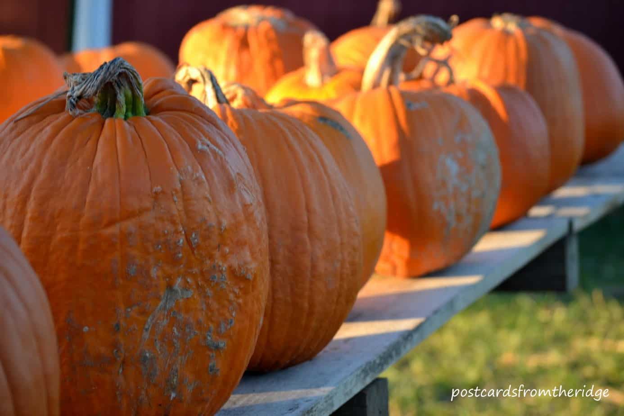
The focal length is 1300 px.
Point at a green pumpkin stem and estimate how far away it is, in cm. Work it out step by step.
Pixel: (399, 46)
Opposite edges: (362, 85), (455, 17)
Apparent size = sqrt((455 - 362)^2 + (85 - 17)^2) = 115 px
True size ≈ 17.0 cm
Depth = focal length * true size / apparent size = 1300 * 17.0 / 115 = 192.2 cm
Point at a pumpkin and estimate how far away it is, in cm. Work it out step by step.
Pixel: (296, 228)
Opposite edges: (208, 71), (323, 345)
Apparent size = sqrt((323 - 208)^2 + (345 - 71)^2) = 297 px
True size ≈ 33.0 cm
Depth = focal length * true size / apparent size = 1300 * 33.0 / 297 = 144.4 cm
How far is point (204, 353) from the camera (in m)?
1.234
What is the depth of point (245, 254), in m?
1.248
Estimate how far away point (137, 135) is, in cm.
123.1
